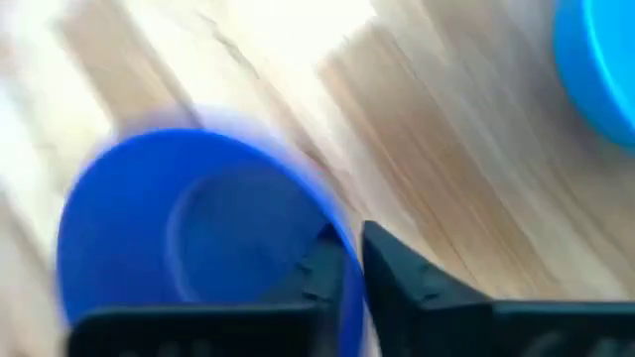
Left of the end effector or right of it, where's the blue bowl at <199, 211>?
A) right
B) left
B)
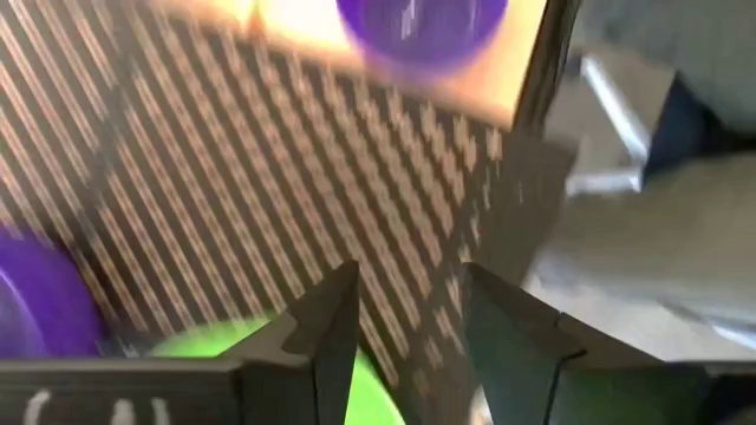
Left of the end effector or right of it, where's the green bowl at <208, 340>?
A) left
B) right
A)
